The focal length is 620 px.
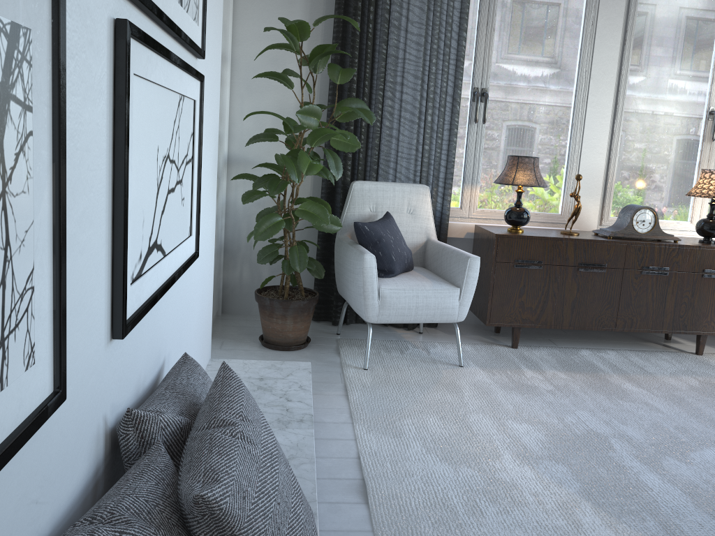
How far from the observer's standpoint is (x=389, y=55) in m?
3.29

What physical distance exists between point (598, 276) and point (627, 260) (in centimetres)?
17

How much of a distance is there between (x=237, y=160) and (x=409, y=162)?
952mm

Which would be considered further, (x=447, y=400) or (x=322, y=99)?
(x=322, y=99)

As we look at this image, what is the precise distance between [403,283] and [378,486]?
1165 millimetres

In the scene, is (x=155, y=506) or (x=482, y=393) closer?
(x=155, y=506)

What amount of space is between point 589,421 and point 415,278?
97 cm

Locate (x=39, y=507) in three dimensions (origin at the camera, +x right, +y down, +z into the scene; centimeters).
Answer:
(-40, 33, 78)

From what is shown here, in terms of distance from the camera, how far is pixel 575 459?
2.07 metres

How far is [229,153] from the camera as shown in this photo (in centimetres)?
342

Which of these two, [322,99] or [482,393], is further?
[322,99]

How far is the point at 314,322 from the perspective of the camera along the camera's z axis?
11.5ft

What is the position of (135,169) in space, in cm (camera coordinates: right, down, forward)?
(-39, -13, 107)

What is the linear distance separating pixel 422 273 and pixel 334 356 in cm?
59

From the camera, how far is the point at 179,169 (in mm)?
1466

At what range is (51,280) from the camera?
0.73m

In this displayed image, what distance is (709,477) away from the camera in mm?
2015

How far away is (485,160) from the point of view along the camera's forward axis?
3.58 metres

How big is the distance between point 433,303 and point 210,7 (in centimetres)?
157

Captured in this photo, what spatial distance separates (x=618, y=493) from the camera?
1.88 meters

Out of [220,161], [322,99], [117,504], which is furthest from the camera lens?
[322,99]

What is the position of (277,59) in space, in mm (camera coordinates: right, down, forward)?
(-435, -999, 3365)

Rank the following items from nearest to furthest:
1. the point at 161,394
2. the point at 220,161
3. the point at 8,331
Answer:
1. the point at 8,331
2. the point at 161,394
3. the point at 220,161
